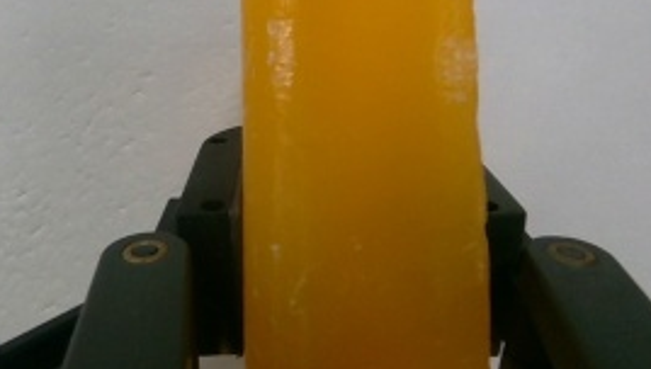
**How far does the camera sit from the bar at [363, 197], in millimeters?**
74

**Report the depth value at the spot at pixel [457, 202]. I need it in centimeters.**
7.6

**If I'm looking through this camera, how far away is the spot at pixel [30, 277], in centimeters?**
11.9

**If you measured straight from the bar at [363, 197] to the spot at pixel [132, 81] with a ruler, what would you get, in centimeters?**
7.9

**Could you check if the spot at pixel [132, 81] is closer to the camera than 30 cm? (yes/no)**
yes

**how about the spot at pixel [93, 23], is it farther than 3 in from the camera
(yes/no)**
yes

